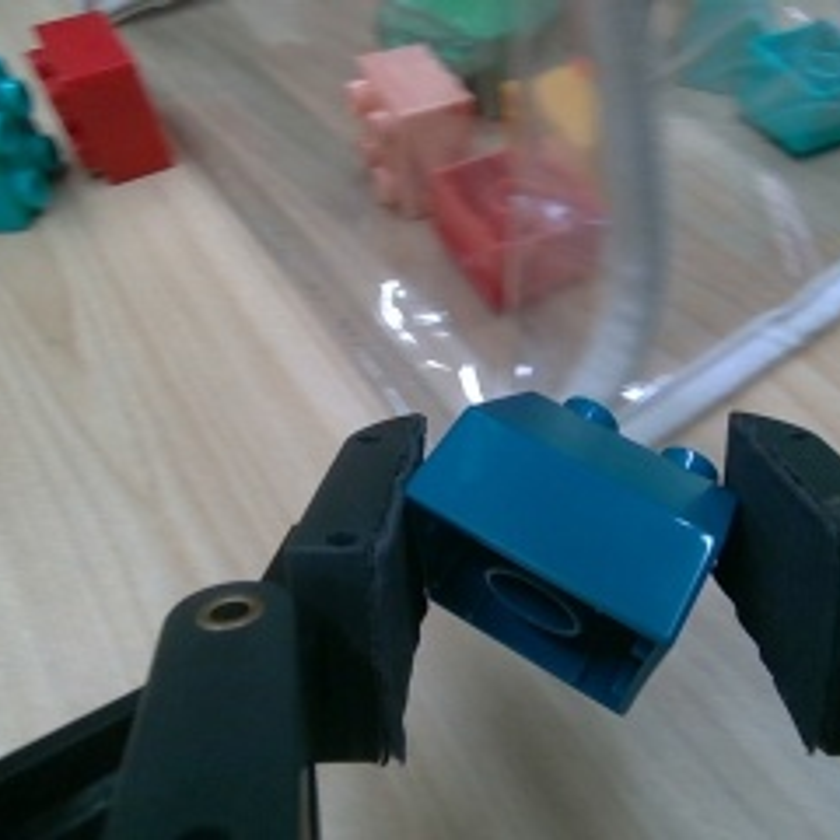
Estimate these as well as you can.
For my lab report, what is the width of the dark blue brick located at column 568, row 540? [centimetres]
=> Around 3.2 centimetres across.
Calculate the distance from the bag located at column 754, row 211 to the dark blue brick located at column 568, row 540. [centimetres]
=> ~16.5 centimetres
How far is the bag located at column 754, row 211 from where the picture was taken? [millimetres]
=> 215 millimetres, roughly.
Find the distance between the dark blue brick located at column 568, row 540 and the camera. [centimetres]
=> Somewhere near 8.0 centimetres.
